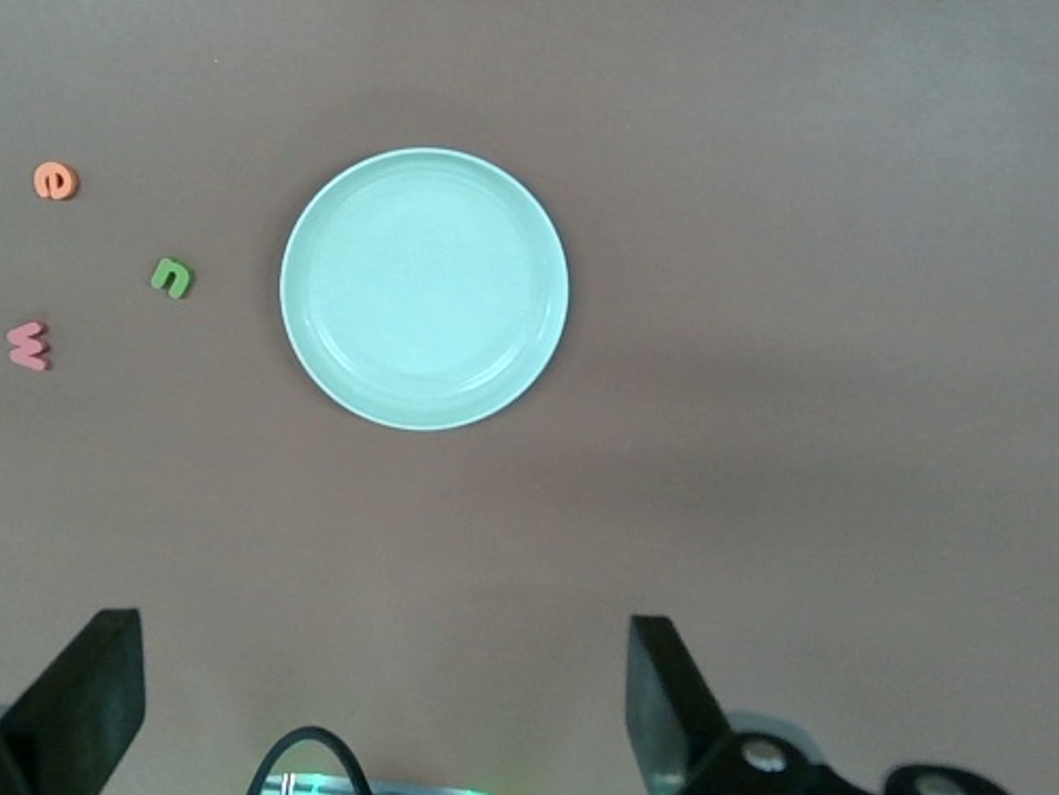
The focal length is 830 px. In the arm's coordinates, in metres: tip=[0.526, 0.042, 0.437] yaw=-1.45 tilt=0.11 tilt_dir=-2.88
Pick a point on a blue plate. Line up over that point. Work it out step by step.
Blue plate: pixel (425, 281)
Where the gripper would land: (416, 281)
Offset right in the image ≈ 0.007 m
Offset up in the image ≈ 0.000 m
Image right, in the arm's axes = (cos(yaw), sin(yaw)) = (cos(-1.45), sin(-1.45)) = (0.121, -0.993)
Image up, in the arm's axes = (-sin(yaw), cos(yaw)) = (0.993, 0.121)
Move = offset right × image right + offset up × image up = 0.007 × (0.121, -0.993) + 0.000 × (0.993, 0.121) = (0.001, -0.007) m
Target = tip + move = (0.526, 0.042) + (0.001, -0.007) = (0.527, 0.035) m
Length of the move = √(0.001² + (-0.007)²) = 0.007 m
Lined up before the move (within 0.02 m)? 0.007 < 0.02, so yes
